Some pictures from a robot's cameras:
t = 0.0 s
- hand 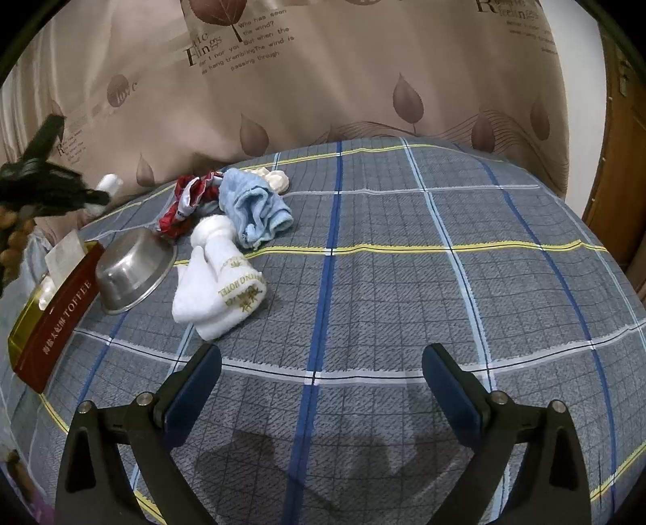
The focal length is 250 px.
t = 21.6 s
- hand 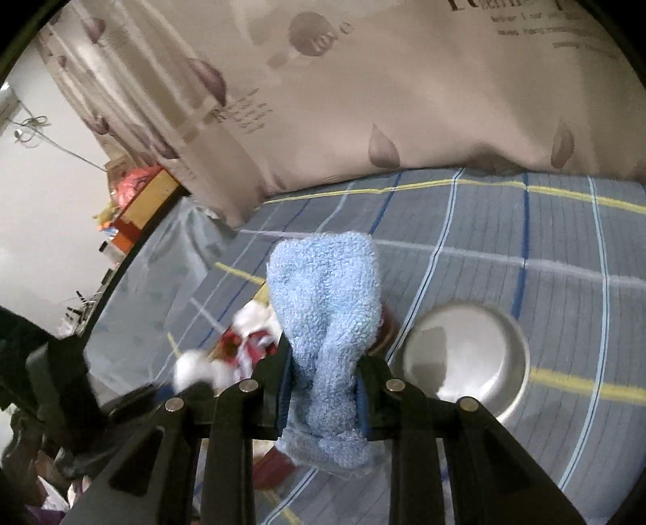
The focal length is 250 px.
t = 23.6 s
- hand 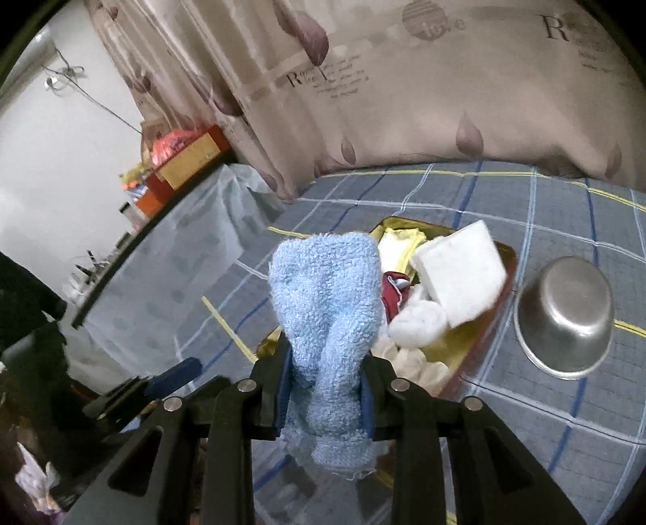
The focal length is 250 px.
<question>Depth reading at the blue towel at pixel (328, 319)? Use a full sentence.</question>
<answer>The blue towel at pixel (328, 319) sits 4.0 inches from the camera.</answer>
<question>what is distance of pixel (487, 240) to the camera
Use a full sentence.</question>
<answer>Seen from the camera, pixel (487, 240) lies at a depth of 6.9 inches.</answer>
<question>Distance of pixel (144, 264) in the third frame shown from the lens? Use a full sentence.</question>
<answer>The photo places pixel (144, 264) in the third frame shown at a depth of 28.6 inches.</answer>
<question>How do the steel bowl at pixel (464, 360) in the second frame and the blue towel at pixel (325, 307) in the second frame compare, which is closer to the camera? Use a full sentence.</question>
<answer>Weighing the steel bowl at pixel (464, 360) in the second frame against the blue towel at pixel (325, 307) in the second frame for camera distance, the nearer is the blue towel.</answer>
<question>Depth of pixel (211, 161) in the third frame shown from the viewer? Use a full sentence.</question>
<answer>Pixel (211, 161) in the third frame shown lies at roughly 32.0 inches from the camera.</answer>
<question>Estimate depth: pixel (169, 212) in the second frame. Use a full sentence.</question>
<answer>The distance from the camera to pixel (169, 212) in the second frame is 32.9 inches.</answer>
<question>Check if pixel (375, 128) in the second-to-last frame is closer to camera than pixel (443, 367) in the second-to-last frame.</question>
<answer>nope</answer>
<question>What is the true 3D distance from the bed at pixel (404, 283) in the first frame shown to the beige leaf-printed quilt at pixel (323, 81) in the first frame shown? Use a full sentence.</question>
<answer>The distance of the bed at pixel (404, 283) in the first frame shown from the beige leaf-printed quilt at pixel (323, 81) in the first frame shown is about 13.0 inches.</answer>
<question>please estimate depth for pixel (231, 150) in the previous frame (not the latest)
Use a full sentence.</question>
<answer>The distance between the lens and pixel (231, 150) in the previous frame (not the latest) is 22.2 inches.</answer>
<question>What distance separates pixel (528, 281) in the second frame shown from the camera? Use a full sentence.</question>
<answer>The distance between the lens and pixel (528, 281) in the second frame shown is 7.0 inches.</answer>
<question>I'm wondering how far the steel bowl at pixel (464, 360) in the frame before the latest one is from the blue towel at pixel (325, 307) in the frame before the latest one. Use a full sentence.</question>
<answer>The actual distance between the blue towel at pixel (325, 307) in the frame before the latest one and the steel bowl at pixel (464, 360) in the frame before the latest one is close to 4.6 inches.</answer>
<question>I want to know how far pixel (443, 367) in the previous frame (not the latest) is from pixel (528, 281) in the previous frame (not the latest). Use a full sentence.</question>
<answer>From pixel (443, 367) in the previous frame (not the latest) to pixel (528, 281) in the previous frame (not the latest) it is 5.1 inches.</answer>
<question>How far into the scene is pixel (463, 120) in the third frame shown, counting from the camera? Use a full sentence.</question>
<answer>Measured from the camera, pixel (463, 120) in the third frame shown is 12.2 inches away.</answer>
